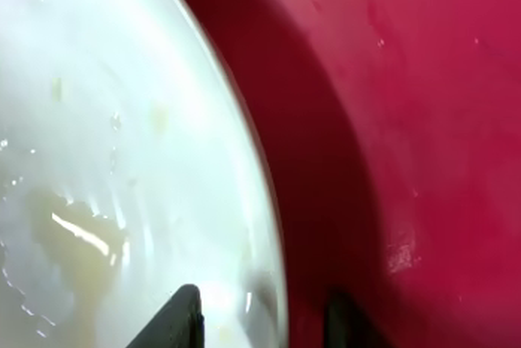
Only counting the approach direction, the white plate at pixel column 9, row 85 is forward of the fingertip plane by 0.046 m.
To center on the white plate, the arm must translate left.
